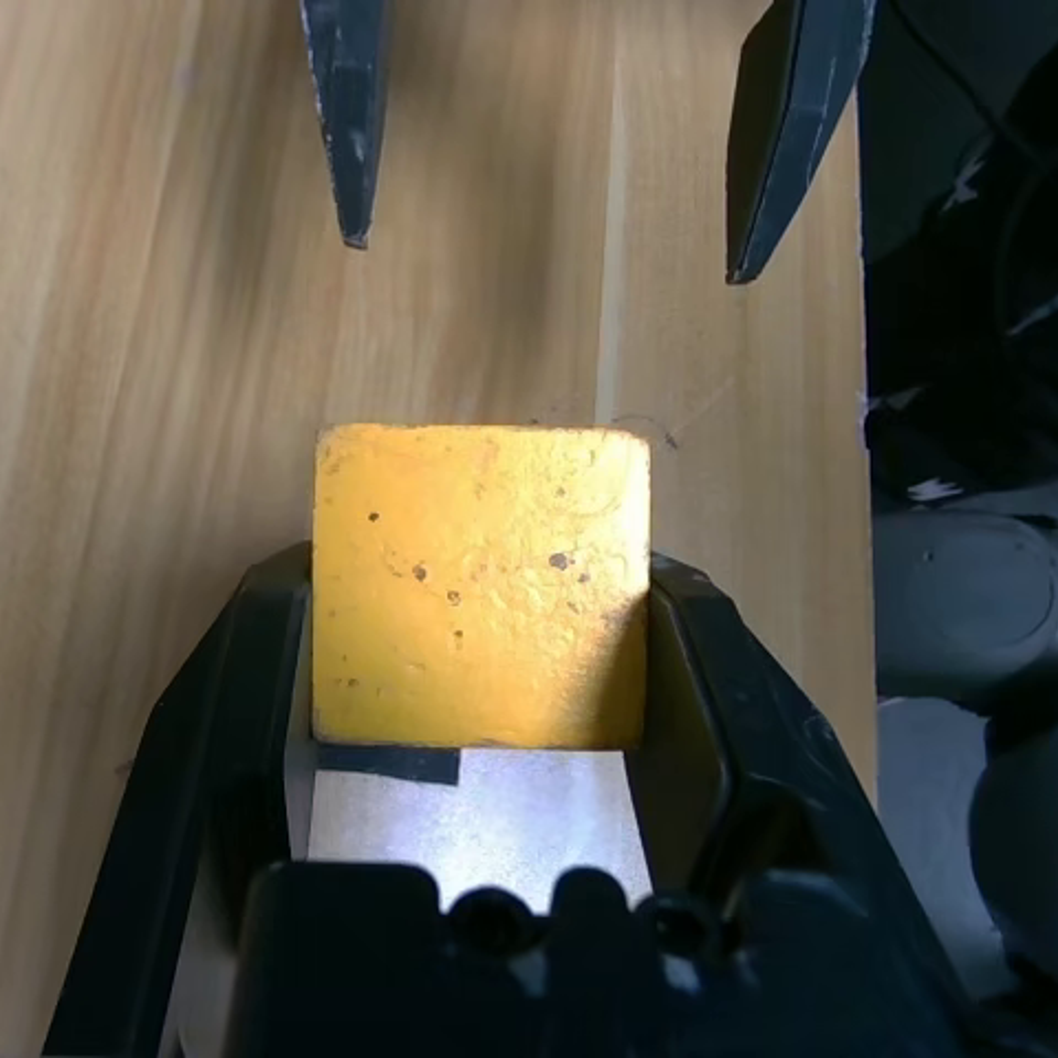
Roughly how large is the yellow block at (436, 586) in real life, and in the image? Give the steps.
Physical size ≈ 4.0 cm
Endpoints: (313, 584), (645, 590)
Size in the image = √((645 − 313)² + (590 − 584)²) = 332 px
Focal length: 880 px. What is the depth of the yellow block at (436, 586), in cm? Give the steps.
Distance = focal length × physical size ÷ size in the image = 880 × 4.0 ÷ 332 = 10.6 cm
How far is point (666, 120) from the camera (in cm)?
29.7
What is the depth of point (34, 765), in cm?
22.0
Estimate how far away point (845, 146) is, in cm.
30.2
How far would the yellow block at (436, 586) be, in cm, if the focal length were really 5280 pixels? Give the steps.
Distance = focal length × physical size ÷ size in the image = 5280 × 4.0 ÷ 332 = 63.6 cm
